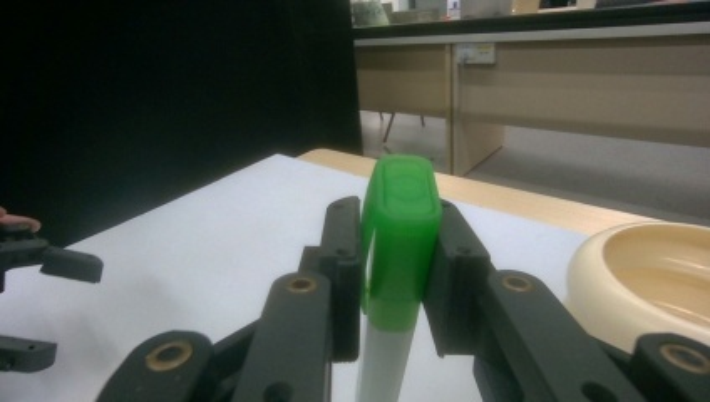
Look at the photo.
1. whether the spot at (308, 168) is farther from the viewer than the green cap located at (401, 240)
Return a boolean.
true
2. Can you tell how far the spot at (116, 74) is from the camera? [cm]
The camera is 84.7 cm from the spot at (116, 74).
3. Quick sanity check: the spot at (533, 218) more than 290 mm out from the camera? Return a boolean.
true
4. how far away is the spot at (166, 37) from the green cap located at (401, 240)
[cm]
Just about 108.8 cm.
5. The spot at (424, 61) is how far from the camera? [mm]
That's 1703 mm.
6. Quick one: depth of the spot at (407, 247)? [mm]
83 mm, roughly.
